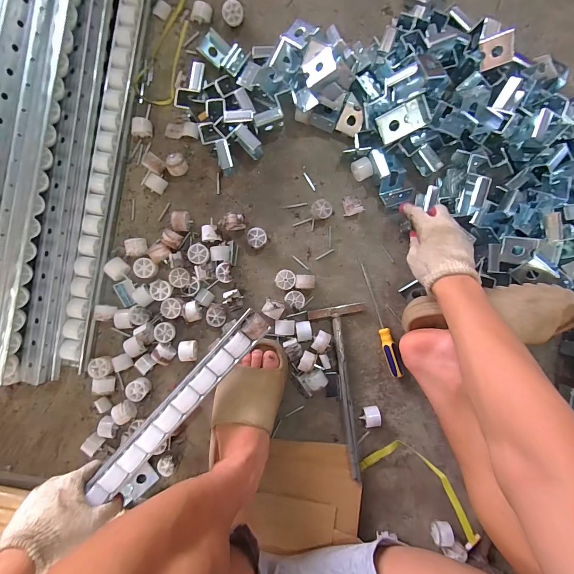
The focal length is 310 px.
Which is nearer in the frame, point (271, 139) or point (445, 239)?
point (445, 239)

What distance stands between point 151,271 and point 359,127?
0.442 meters

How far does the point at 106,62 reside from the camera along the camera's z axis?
520mm

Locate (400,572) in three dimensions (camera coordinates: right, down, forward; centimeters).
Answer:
(16.0, 40.4, 44.2)

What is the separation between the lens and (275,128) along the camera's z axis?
556mm

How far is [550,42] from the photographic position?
1.890 ft

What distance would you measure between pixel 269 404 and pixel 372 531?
0.321 metres

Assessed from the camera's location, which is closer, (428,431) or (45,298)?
(45,298)

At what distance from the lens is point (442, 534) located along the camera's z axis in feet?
1.762

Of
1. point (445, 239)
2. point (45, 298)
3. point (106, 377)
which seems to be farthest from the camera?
point (106, 377)

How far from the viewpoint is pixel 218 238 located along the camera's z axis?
0.549 meters

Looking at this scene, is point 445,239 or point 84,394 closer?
point 445,239

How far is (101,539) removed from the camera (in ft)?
0.779

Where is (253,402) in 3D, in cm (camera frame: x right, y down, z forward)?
(-5.2, 17.9, 48.5)

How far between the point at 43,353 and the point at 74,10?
0.527 metres

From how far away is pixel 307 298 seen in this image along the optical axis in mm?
570

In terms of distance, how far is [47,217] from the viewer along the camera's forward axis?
19.64 inches

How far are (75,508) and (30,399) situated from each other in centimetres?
26.6

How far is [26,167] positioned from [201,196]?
252 millimetres

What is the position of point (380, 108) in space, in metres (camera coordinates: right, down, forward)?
(0.151, -0.286, 0.501)

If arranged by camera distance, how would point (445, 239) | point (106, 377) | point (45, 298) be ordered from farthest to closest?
point (106, 377) > point (45, 298) > point (445, 239)

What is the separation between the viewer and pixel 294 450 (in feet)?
1.875

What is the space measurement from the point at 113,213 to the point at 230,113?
26.8 cm
